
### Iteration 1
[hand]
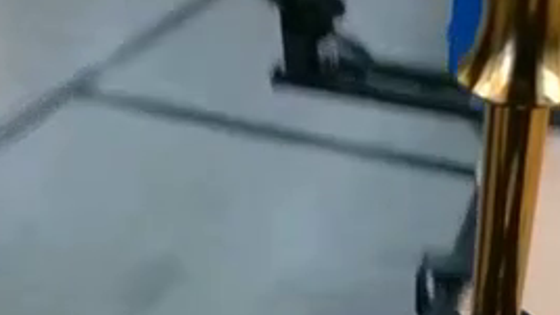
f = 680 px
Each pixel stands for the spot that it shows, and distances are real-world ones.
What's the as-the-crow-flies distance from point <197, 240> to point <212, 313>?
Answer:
0.28 m
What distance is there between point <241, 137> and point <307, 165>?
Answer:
0.27 m
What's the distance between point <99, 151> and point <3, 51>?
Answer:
0.85 m
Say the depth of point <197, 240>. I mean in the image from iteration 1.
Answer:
1.84 m

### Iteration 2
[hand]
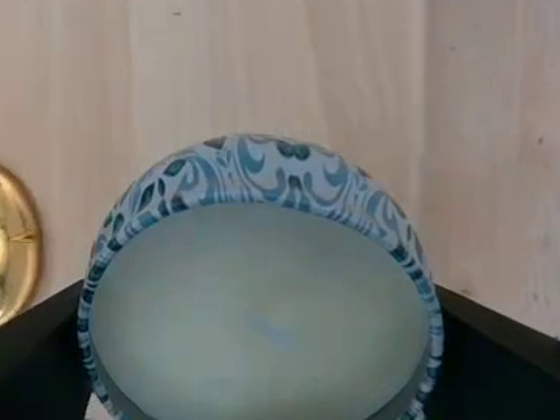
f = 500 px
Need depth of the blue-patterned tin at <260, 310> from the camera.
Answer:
0.08 m
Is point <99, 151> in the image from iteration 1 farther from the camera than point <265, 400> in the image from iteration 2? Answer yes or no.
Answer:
yes
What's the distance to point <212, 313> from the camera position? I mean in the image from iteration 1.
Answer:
1.62 m
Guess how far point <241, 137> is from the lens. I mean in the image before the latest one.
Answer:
2.25 m
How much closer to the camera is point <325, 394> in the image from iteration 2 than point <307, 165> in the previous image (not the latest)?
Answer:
2.01 m
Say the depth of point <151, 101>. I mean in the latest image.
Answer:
0.16 m
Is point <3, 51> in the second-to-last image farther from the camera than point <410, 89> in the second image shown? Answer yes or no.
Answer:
yes
